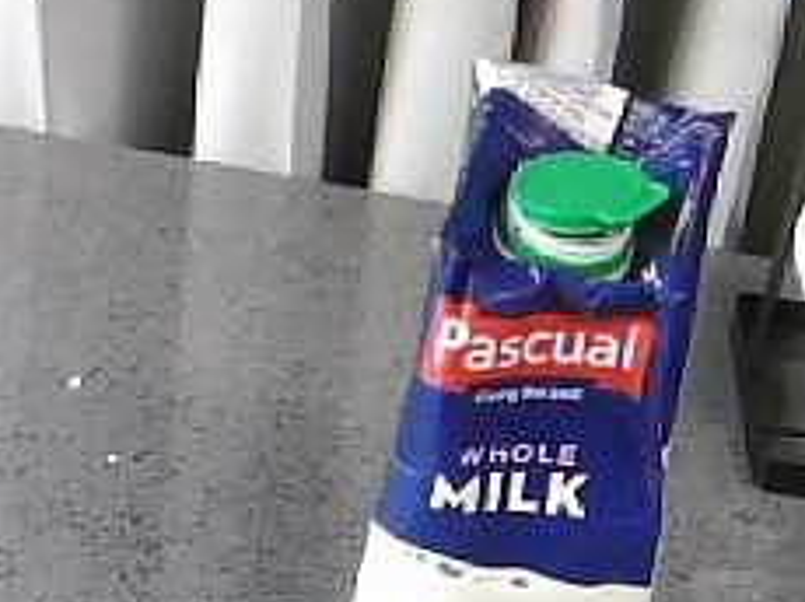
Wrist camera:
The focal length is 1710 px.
**Question:** Can you tell me if the green cap located at (575, 201) is narrow enough for a gripper that opens to 5.1 cm?
**Answer:** yes

**Question:** Considering only horizontal position, should the green cap located at (575, 201) be moved right or left to be centred in the frame?
**Answer:** left

